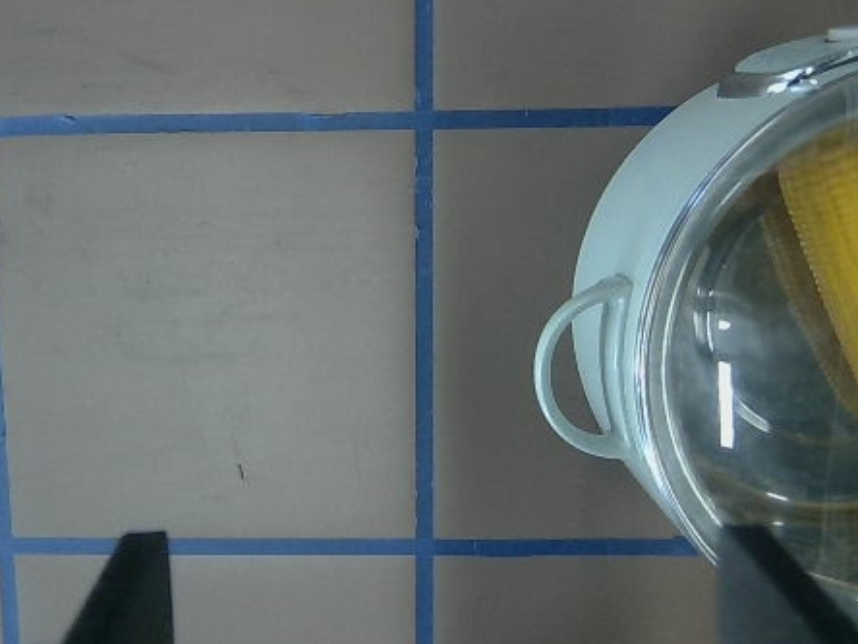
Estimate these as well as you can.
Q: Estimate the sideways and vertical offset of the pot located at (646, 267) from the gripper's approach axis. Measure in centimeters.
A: 9.6 centimeters to the right; 2.2 centimeters up.
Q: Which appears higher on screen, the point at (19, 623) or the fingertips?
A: The fingertips.
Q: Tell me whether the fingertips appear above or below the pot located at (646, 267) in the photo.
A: Below.
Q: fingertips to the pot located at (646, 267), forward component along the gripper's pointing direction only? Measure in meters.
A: 0.189 meters.
